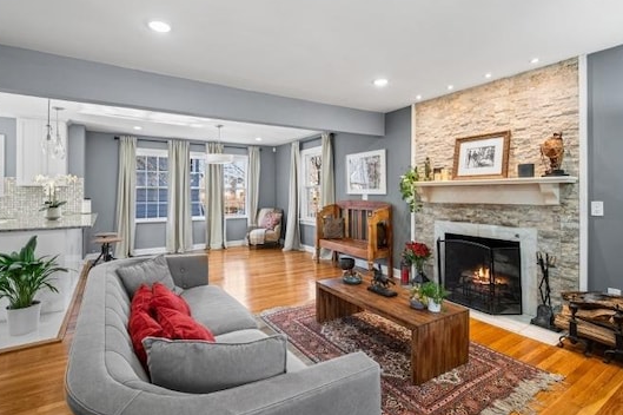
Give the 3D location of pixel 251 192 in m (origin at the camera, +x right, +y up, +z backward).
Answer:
(-1.49, 0.37, -7.95)

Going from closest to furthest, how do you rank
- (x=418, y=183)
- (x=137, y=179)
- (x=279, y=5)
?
(x=279, y=5)
(x=418, y=183)
(x=137, y=179)

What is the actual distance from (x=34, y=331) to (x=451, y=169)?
4725 mm

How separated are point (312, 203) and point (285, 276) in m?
2.46

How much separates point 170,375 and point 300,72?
2.95m

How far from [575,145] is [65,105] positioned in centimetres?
590

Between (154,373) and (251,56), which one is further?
(251,56)

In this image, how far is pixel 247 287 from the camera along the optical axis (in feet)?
14.6

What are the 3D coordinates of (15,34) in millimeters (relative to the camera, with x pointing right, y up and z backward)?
(-2259, 1318, -2420)

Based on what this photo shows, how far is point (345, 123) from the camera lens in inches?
182

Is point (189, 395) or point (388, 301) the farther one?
point (388, 301)

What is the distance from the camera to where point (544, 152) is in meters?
3.16

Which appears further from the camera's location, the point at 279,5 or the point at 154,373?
the point at 279,5

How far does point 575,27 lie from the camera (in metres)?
2.50

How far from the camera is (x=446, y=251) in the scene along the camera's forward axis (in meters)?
4.14

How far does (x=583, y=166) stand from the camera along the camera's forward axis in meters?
3.06

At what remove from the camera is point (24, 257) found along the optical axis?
2830mm

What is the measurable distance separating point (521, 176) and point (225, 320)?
124 inches

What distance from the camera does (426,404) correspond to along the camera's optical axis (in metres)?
2.03

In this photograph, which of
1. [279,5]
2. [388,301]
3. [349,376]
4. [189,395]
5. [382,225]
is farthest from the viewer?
[382,225]

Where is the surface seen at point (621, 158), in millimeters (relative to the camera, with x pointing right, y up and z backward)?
(2645, 420, -2862)

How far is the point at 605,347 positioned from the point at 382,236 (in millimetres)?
2726

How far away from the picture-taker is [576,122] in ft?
10.2
